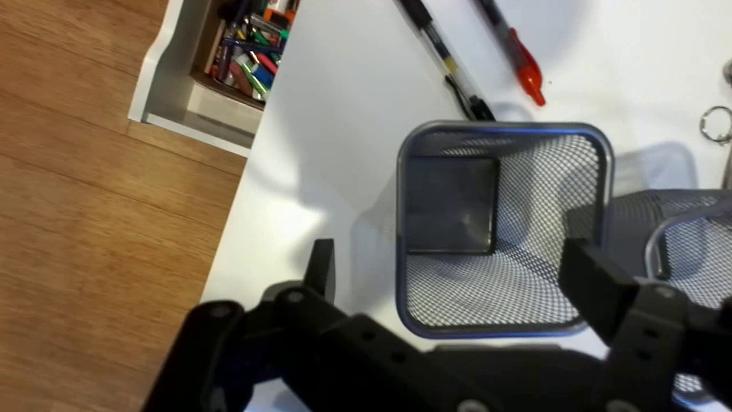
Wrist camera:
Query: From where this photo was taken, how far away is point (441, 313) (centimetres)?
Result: 20.6
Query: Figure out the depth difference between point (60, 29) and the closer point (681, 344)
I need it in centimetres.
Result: 86.4
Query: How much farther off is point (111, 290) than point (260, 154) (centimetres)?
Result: 75.2
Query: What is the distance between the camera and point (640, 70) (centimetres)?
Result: 29.3
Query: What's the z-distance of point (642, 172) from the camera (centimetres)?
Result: 30.4
